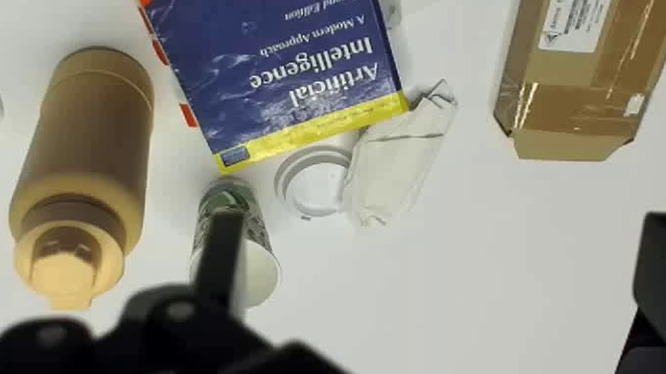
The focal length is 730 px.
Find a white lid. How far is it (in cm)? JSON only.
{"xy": [312, 174], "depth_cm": 73.5}
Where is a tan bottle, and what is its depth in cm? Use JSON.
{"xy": [79, 194], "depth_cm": 48.1}
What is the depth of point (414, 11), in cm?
66.6
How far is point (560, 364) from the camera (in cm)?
97.5
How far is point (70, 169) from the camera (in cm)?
48.6
